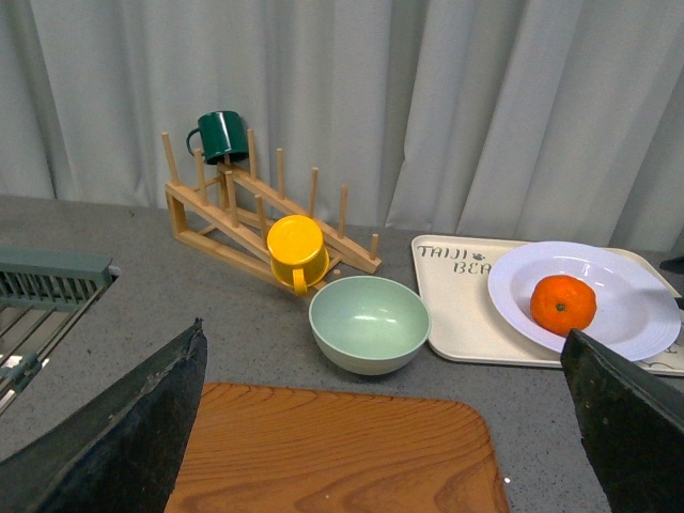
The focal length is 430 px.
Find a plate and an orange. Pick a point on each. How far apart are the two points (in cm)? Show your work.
Plate: pixel (637, 323), depth ≈ 56.5 cm
Orange: pixel (561, 301), depth ≈ 52.3 cm
Offset in the image plane ≈ 12.9 cm
Depth offset = 56.5 − 52.3 = 4.2 cm
Total distance = √(offset in the image plane² + depth offset²) = √(12.9² + 4.2²) = 13.6 cm
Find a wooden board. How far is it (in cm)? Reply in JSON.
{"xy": [271, 449], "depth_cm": 38.3}
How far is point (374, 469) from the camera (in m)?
0.37
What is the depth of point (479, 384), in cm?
47.5
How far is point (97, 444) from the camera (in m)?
0.06
